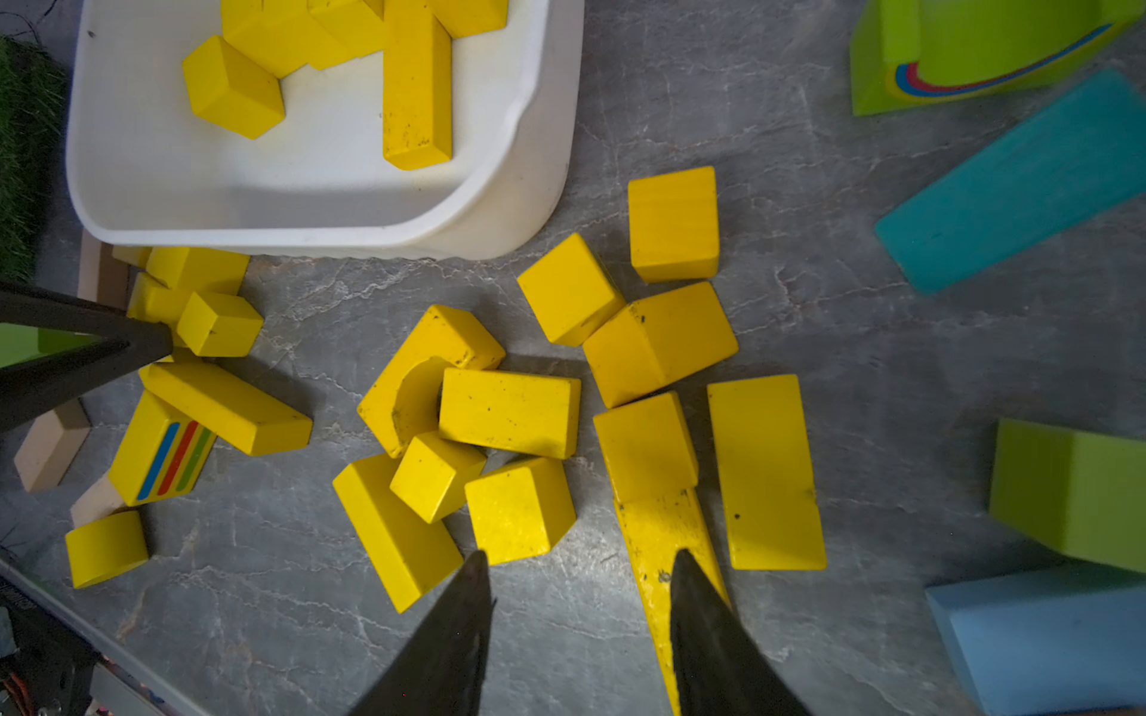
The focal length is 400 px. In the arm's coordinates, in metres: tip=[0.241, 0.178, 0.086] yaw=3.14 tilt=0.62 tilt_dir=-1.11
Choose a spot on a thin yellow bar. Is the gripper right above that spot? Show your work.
Thin yellow bar: at (651, 532)
Where the gripper would land: (626, 506)
Error right in the picture ≈ 0.009 m
Error up in the picture ≈ -0.008 m
Picture right, in the arm's axes = (cos(yaw), sin(yaw)) = (cos(3.14), sin(3.14)) = (-1.000, 0.002)
Picture up, in the arm's axes = (-sin(yaw), cos(yaw)) = (-0.002, -1.000)
Move = error right × picture right + error up × picture up = 0.009 × (-1.000, 0.002) + (-0.008) × (-0.002, -1.000) = (-0.009, 0.008) m
New position = tip + move = (0.241, 0.178) + (-0.009, 0.008) = (0.232, 0.186) m
Length of the move = √((-0.009)² + 0.008²) = 0.012 m
Lined up (within 0.02 m)? 0.012 < 0.02, so yes
